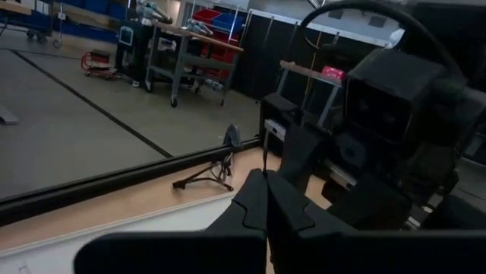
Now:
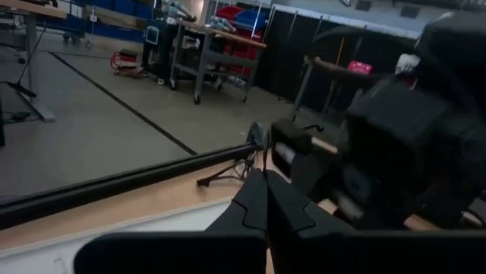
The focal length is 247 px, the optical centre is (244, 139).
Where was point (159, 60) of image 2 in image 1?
[134, 62]
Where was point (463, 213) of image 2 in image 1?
[424, 207]
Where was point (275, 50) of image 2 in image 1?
[251, 54]
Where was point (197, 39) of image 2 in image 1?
[173, 42]
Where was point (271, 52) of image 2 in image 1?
[248, 56]
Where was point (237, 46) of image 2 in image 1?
[214, 49]
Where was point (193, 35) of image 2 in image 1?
[169, 37]
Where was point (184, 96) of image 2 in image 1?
[160, 98]
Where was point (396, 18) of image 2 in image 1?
[366, 27]
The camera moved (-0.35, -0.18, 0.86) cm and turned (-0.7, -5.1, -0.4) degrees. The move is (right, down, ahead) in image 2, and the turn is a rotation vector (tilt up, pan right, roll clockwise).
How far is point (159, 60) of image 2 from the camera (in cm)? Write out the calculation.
Same point in image 1: (134, 62)
Lens distortion: small
With the camera's turn undone = (134, 62) rotated by (0.7, 5.1, 0.4) degrees = (160, 61)
Parallax in x = 160 - 159 = 1 px, too small to triangulate
Depth ~ 361.4 cm
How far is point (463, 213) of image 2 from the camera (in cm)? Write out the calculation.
Same point in image 1: (424, 207)
Lens distortion: small
With the camera's turn undone = (424, 207) rotated by (0.7, 5.1, 0.4) degrees = (459, 210)
Parallax in x = 459 - 463 = -4 px, too small to triangulate
Depth ~ 47.2 cm
